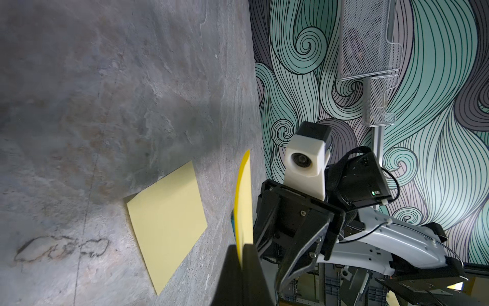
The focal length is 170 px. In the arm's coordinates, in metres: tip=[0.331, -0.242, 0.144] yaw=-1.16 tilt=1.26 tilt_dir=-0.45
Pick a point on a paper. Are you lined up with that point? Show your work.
Paper: at (165, 209)
Spot straight below the gripper: (93, 232)
Gap right in the image ≈ 0.079 m
Gap up in the image ≈ 0.011 m
Image right, in the arm's axes = (cos(yaw), sin(yaw)) = (cos(-1.16), sin(-1.16)) = (0.399, -0.917)
Image up, in the arm's axes = (-sin(yaw), cos(yaw)) = (0.917, 0.399)
Move = gap right × image right + gap up × image up = 0.079 × (0.399, -0.917) + 0.011 × (0.917, 0.399) = (0.042, -0.068) m
New position = tip + move = (0.331, -0.242) + (0.042, -0.068) = (0.373, -0.310) m
Length of the move = √(0.042² + (-0.068)²) = 0.080 m
Lined up (within 0.02 m)? 0.080 ≥ 0.02, so no
